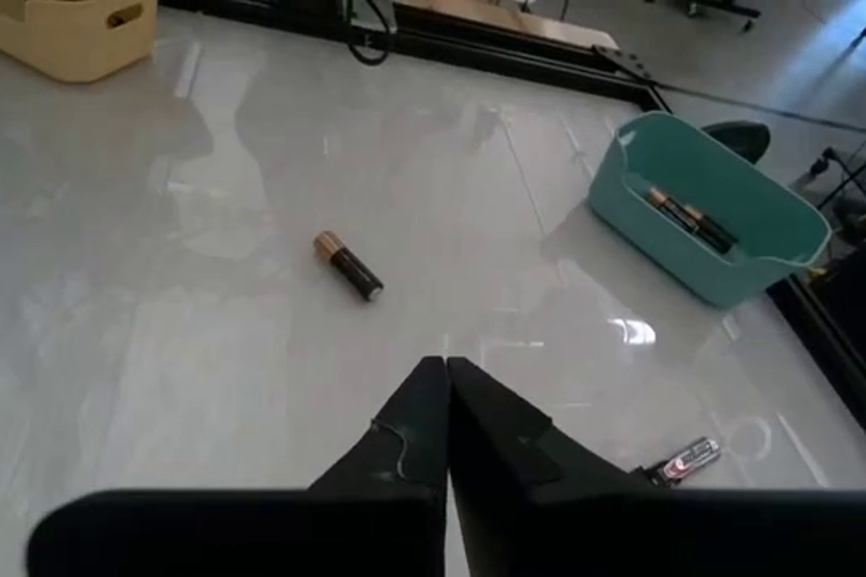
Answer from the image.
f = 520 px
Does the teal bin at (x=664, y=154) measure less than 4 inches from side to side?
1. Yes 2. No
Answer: 2
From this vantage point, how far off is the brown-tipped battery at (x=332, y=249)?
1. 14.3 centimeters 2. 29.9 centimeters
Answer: 2
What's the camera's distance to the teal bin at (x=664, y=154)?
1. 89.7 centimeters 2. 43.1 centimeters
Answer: 2
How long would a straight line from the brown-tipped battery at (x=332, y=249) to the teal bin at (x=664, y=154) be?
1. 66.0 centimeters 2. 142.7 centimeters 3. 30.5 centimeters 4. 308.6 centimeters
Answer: 3
